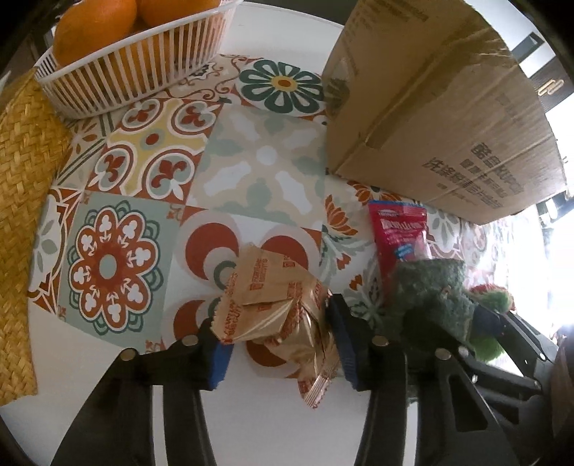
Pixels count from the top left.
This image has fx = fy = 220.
line length the gold snack packets @ [282, 308] to the spot at [347, 200]: 0.10 m
the gold snack packets @ [282, 308] distance from viewpoint: 0.09 m
distance between the spot at [112, 167] and the spot at [412, 321]: 0.23 m
Distance (the spot at [127, 263], the spot at [208, 127]): 0.11 m
camera-nearest of the spot at [127, 263] and the spot at [208, 127]: The spot at [127, 263]
d(the spot at [255, 417], the spot at [239, 116]): 0.22 m
the spot at [412, 321] depth (from camera): 0.11 m
camera range to the spot at [255, 417]: 0.11 m
